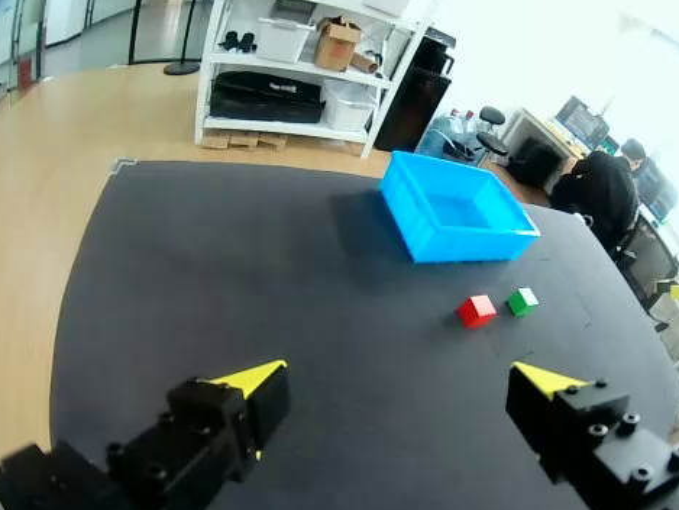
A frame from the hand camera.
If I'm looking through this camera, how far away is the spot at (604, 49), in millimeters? 1673 mm
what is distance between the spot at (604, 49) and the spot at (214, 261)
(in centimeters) 374 cm
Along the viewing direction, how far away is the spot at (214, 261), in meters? 0.31 m
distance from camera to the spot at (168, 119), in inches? 67 in
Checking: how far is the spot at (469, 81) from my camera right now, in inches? 80 in
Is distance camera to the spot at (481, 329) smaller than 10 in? Nope
